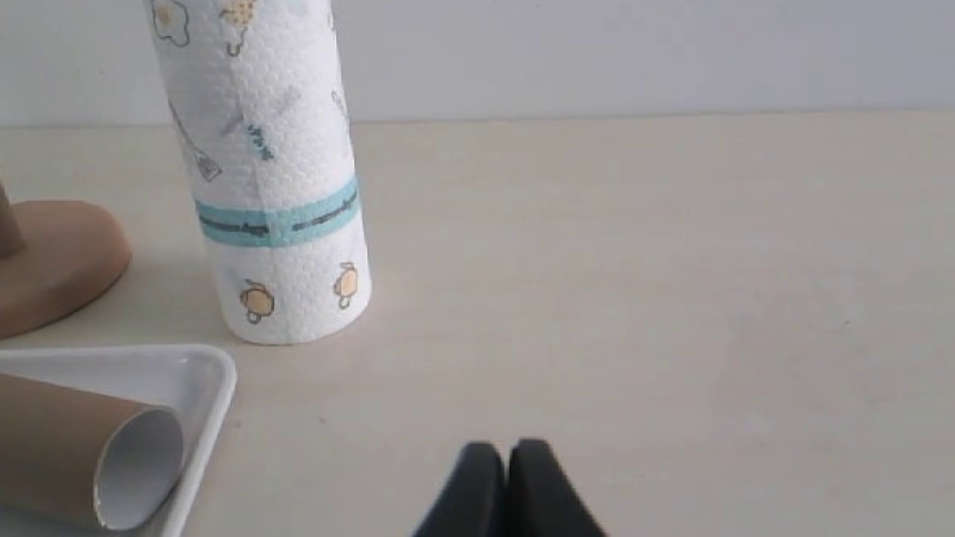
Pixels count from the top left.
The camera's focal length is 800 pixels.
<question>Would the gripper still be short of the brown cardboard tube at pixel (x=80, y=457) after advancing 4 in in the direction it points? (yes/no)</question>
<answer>Yes</answer>
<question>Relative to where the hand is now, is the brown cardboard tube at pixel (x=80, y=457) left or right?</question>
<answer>left</answer>
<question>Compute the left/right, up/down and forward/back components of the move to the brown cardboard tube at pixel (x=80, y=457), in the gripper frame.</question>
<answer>6.3 in left, then 3.7 in down, then 6.4 in forward</answer>
